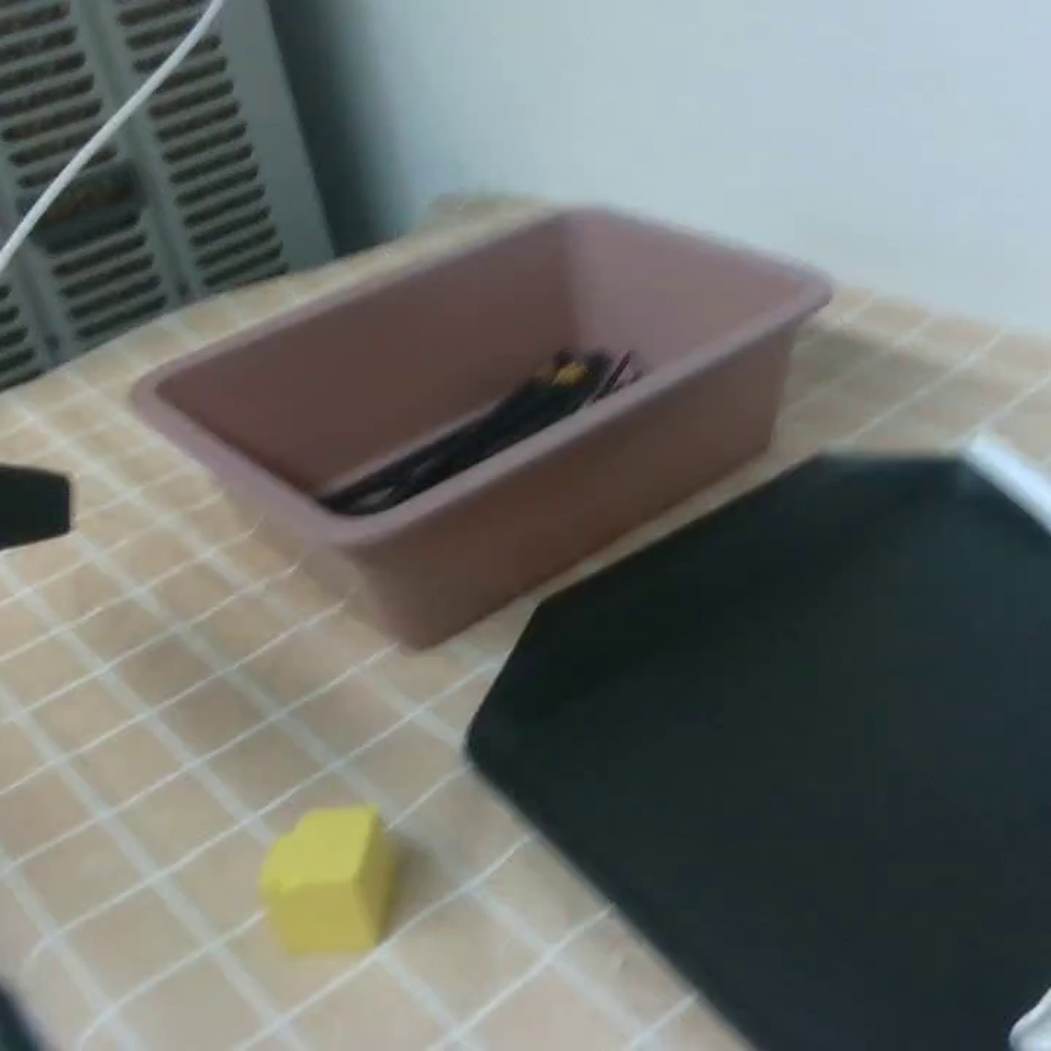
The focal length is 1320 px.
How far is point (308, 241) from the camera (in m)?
1.338
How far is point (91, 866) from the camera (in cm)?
53.6
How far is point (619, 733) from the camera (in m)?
0.553
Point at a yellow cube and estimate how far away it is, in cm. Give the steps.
Position in the image: (327, 879)
Opposite edges: (329, 807), (329, 956)
Size in pixels = 956 - 807 = 149 px
Physical size: about 5.3 cm
Depth = focal length * physical size / size in pixels = 1320 * 5.3 / 149 = 47.0 cm
